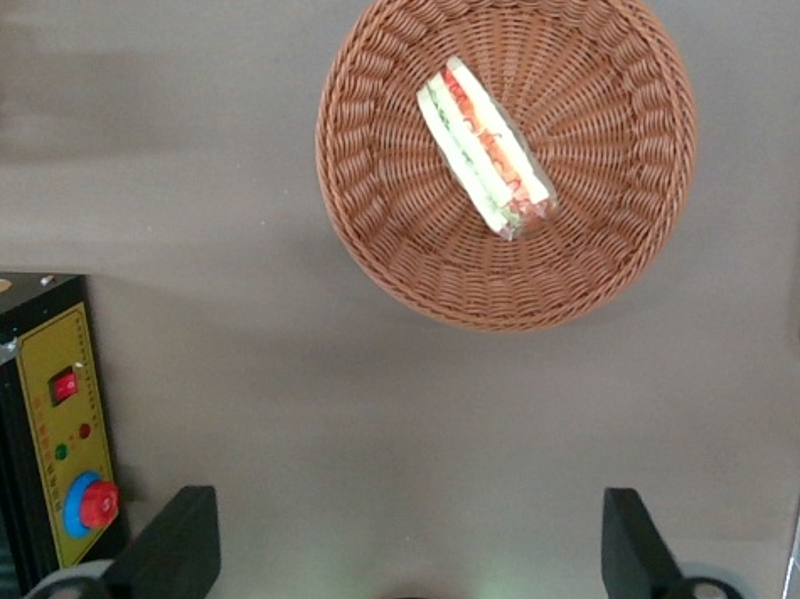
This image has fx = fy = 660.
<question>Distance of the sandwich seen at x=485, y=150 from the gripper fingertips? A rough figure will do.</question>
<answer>34 cm.</answer>
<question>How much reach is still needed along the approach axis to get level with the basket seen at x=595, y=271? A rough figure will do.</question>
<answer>39 cm.</answer>
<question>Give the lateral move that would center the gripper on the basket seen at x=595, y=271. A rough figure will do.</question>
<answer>Right: 12 cm.</answer>
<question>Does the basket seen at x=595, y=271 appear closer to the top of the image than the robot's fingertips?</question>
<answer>Yes.</answer>
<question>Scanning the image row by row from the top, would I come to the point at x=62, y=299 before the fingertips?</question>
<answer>Yes.</answer>
